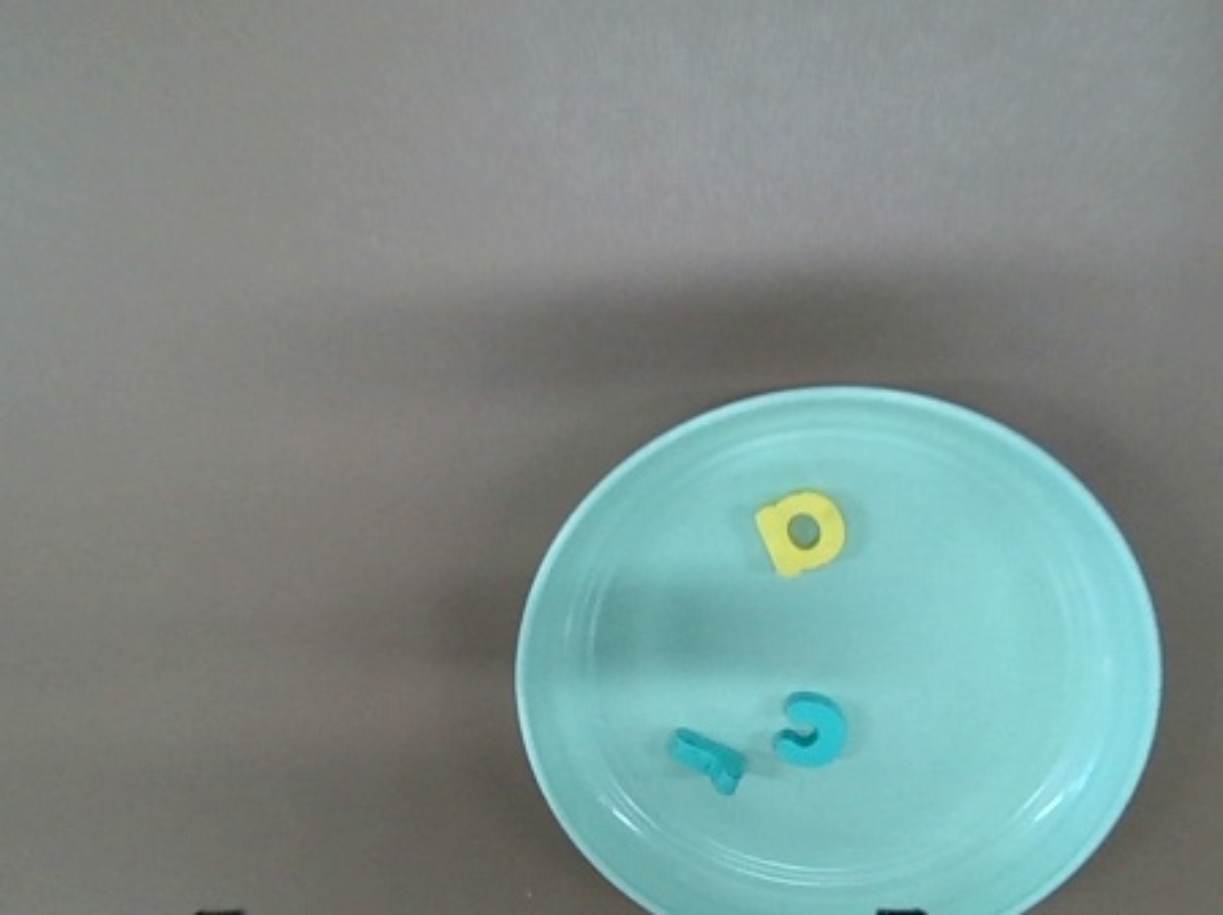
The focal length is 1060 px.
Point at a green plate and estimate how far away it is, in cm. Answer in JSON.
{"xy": [843, 673], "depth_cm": 34.8}
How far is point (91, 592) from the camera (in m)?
0.377
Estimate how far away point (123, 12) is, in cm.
31.7
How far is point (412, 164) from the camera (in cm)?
32.1
